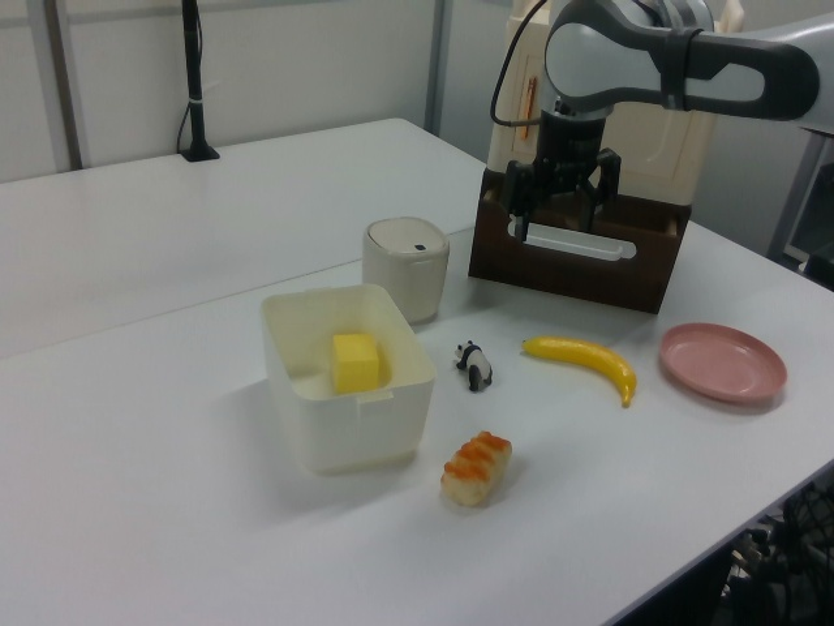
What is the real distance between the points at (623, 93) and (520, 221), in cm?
28.4
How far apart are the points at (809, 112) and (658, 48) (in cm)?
13.3
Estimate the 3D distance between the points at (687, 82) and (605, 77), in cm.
7.7
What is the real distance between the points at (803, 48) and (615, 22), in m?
0.163
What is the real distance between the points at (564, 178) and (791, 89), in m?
0.349
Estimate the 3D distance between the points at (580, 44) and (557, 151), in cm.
20.6
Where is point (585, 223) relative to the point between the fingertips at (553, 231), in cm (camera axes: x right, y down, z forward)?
4.3, -1.1, 0.6
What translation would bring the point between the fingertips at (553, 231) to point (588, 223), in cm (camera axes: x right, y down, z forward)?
4.5, -1.0, -0.1
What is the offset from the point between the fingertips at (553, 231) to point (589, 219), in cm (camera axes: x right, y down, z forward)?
4.6, -1.4, -0.5
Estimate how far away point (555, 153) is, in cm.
91.9
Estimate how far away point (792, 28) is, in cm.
63.2
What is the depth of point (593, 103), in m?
0.748
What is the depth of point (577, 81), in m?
0.735
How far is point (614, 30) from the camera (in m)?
0.703
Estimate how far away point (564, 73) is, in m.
0.741
